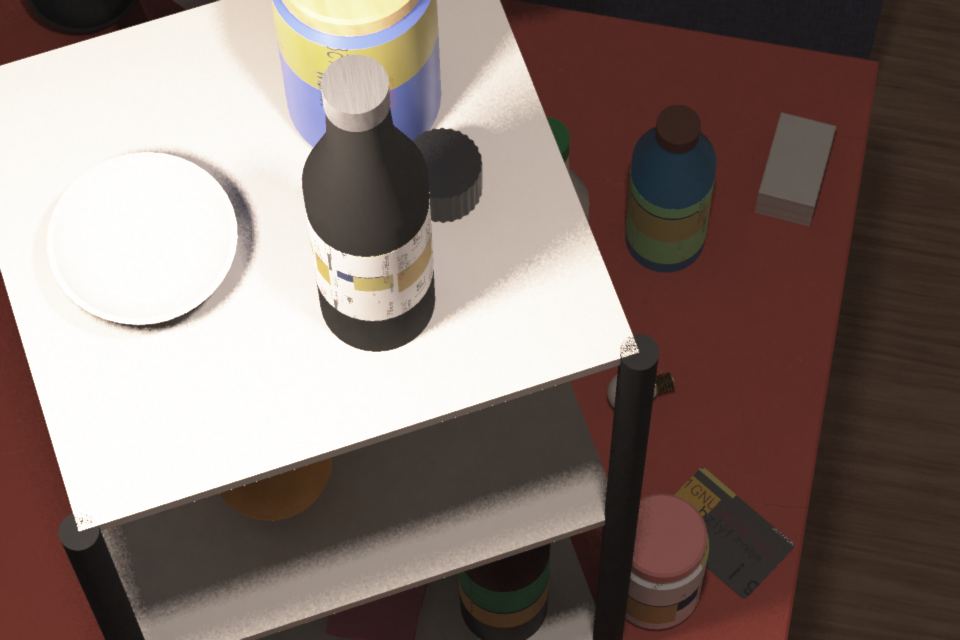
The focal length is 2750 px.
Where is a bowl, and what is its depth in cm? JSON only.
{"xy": [142, 238], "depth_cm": 143.8}
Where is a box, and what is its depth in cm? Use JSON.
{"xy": [795, 169], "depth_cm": 197.9}
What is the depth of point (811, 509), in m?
2.789
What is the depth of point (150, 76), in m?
1.482
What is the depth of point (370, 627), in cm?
186.1
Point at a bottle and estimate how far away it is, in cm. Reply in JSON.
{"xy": [670, 192], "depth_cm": 187.1}
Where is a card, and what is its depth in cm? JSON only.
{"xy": [735, 534], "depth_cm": 190.3}
